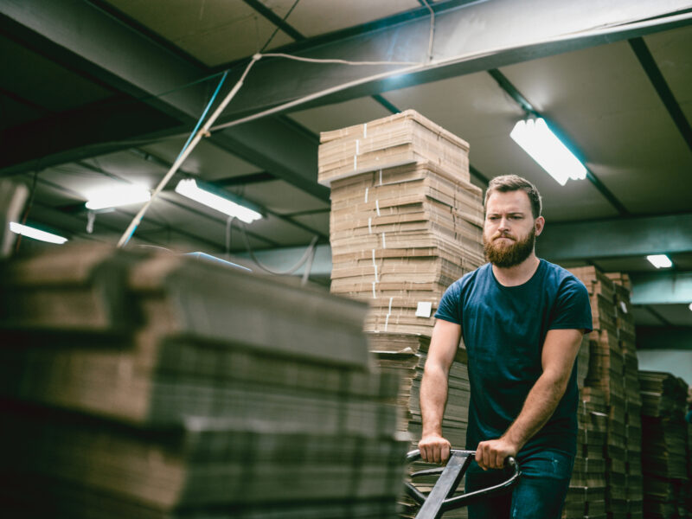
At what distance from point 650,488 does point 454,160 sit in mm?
6447

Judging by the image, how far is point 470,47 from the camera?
4.98m

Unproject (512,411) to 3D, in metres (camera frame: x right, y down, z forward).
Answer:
(0.79, 0.72, 2.97)

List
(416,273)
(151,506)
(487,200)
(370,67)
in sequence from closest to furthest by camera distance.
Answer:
(151,506) < (487,200) < (416,273) < (370,67)

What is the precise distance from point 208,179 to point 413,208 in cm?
597

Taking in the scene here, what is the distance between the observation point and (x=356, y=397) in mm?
1034

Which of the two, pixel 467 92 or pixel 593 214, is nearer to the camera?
pixel 467 92

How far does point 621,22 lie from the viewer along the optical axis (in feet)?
14.4

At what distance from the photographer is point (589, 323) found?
294cm

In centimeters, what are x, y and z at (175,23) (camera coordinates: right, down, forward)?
(-159, -219, 581)

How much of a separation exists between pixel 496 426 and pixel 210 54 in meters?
4.85

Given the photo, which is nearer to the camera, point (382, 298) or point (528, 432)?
point (528, 432)

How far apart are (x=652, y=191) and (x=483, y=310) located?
269 inches

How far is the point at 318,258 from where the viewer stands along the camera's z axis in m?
12.8

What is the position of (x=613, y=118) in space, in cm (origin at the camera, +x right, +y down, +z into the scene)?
(299, -158, 699)

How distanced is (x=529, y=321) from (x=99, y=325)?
97.8 inches

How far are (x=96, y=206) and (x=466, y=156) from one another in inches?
294

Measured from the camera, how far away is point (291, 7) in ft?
17.6

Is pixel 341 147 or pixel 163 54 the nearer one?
pixel 341 147

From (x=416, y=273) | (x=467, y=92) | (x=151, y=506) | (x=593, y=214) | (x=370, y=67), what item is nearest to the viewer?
(x=151, y=506)

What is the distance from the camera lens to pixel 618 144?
7.60m

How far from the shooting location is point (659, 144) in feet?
24.6

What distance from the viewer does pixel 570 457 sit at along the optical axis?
2863 millimetres
